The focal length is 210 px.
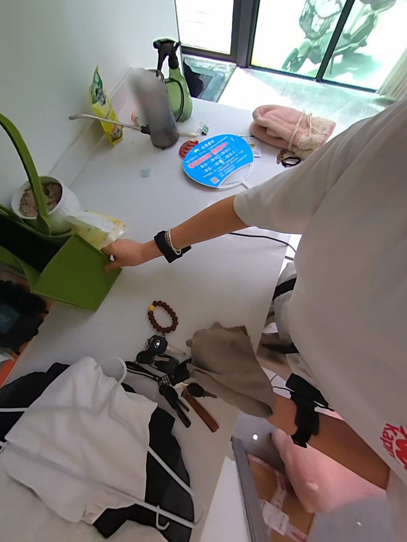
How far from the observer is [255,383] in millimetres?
366

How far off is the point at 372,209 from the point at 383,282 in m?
0.074

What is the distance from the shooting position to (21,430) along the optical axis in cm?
38.0

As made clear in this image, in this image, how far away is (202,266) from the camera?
1.880 feet

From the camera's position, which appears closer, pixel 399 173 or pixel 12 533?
pixel 399 173

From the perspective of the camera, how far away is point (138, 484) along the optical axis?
1.173 feet

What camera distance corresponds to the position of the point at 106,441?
1.202 feet

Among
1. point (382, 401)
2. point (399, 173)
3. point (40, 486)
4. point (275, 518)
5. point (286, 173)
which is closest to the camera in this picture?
point (399, 173)

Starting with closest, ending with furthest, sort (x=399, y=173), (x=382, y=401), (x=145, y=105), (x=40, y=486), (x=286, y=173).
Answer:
(x=399, y=173) < (x=382, y=401) < (x=286, y=173) < (x=40, y=486) < (x=145, y=105)

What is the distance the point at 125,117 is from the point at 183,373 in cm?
83.2

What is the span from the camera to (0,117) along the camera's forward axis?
0.302 m

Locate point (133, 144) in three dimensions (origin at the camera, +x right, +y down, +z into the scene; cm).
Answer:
(-23.5, -42.4, 69.1)

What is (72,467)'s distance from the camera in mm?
362

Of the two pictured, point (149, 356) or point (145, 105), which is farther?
point (145, 105)

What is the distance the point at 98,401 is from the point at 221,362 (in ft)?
0.795

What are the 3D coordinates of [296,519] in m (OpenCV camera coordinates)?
(0.417, 1.119, 0.925)

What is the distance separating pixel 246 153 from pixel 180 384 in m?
0.688

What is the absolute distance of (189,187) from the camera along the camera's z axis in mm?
638

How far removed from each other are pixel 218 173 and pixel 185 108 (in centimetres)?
27.0

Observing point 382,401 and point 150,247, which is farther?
point 150,247

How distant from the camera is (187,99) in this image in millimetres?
674

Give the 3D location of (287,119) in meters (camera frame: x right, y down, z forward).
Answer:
(0.250, -0.451, 0.613)

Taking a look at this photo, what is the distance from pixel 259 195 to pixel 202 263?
28.5cm
